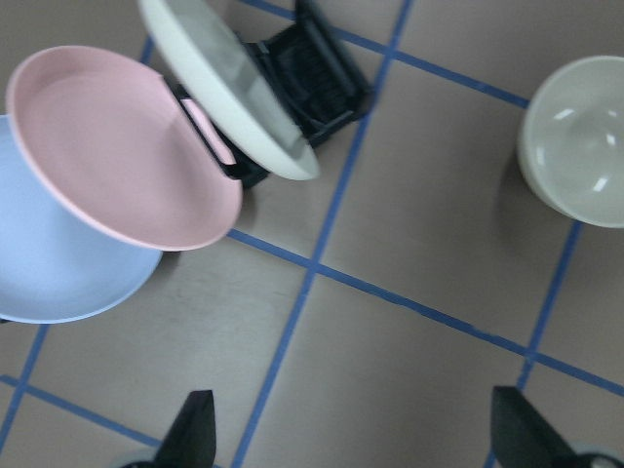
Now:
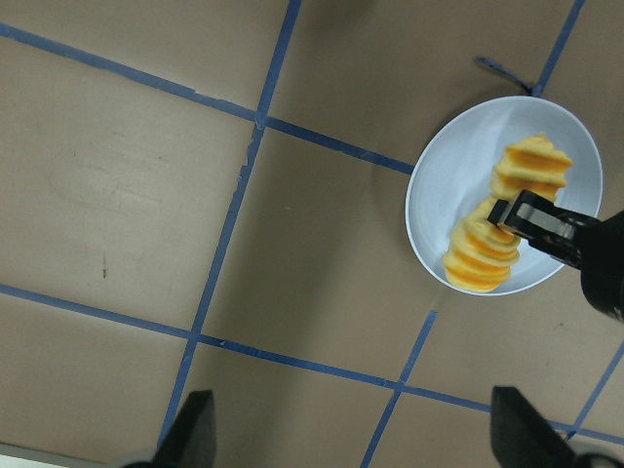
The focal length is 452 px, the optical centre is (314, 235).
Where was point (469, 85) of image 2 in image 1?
out of view
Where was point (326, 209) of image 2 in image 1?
hidden
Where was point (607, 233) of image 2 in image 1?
moved
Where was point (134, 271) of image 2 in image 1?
out of view
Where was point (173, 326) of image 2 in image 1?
out of view
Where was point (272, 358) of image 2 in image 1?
out of view
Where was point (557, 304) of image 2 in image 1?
out of view
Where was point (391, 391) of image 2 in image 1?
out of view
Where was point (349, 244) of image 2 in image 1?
hidden
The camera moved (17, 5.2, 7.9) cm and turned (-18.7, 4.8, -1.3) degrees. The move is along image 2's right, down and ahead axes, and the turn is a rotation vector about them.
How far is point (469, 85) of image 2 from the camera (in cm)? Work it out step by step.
Same point in image 1: out of view, so can't triangulate
Depth ≈ 43.2 cm
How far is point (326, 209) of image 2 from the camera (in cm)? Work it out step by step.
Same point in image 1: hidden, so can't triangulate
Depth ≈ 45.5 cm
